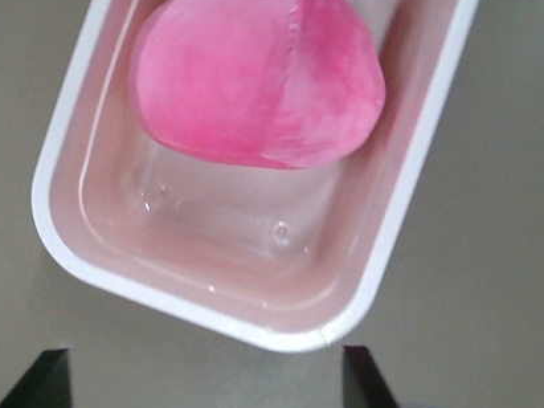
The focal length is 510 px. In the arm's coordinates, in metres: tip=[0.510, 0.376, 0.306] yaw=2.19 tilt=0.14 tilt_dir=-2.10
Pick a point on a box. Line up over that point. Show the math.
Box: at (270, 258)
Where the gripper would land: (244, 244)
Gap right in the picture ≈ 0.023 m
Gap up in the picture ≈ -0.013 m
Picture right, in the arm's axes = (cos(yaw), sin(yaw)) = (cos(2.19), sin(2.19)) = (-0.580, 0.814)
Picture up, in the arm's axes = (-sin(yaw), cos(yaw)) = (-0.814, -0.580)
Move = gap right · picture right + gap up · picture up = 0.023 · (-0.580, 0.814) + (-0.013) · (-0.814, -0.580) = (-0.003, 0.026) m
Goal = tip + move = (0.510, 0.376) + (-0.003, 0.026) = (0.507, 0.402) m
Distance to move = √((-0.003)² + 0.026²) = 0.026 m
Already lined up (within 0.02 m)? 0.026 ≥ 0.02, so no
